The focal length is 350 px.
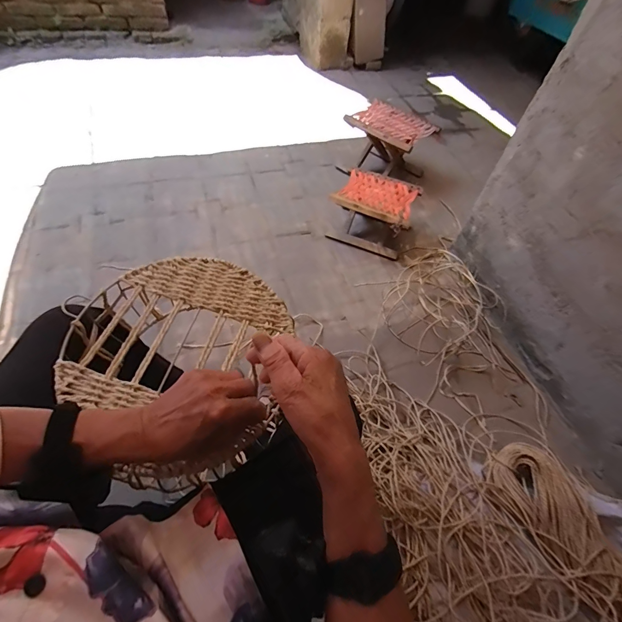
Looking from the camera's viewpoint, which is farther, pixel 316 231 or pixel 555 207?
pixel 316 231

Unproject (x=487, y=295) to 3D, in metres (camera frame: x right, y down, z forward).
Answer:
(0.609, -0.053, 1.197)

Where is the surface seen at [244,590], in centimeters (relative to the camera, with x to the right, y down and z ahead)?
(-6.3, 26.3, 32.7)

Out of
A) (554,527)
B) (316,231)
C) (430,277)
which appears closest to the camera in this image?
(554,527)

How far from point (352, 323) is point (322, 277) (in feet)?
0.663

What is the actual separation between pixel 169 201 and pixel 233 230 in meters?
0.304

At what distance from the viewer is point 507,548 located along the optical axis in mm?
789

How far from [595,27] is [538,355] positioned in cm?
79.9

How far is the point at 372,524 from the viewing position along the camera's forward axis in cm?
24.8

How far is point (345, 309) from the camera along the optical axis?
1.159m

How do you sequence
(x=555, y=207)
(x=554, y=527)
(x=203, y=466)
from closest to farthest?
(x=203, y=466)
(x=554, y=527)
(x=555, y=207)

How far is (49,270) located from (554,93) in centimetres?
156.4

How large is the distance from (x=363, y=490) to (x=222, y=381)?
0.181 metres

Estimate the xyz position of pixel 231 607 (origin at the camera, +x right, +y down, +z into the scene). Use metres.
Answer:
(-0.072, 0.272, 0.318)

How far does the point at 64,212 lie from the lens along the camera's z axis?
1297 millimetres

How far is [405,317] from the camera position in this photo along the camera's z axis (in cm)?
115.9

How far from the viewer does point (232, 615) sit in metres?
0.315

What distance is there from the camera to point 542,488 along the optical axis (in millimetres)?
773

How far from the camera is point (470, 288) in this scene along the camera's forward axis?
123.6 centimetres

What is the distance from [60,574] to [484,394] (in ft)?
3.413

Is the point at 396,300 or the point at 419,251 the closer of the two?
the point at 396,300

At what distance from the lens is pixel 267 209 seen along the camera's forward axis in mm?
1435

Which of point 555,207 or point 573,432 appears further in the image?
point 573,432
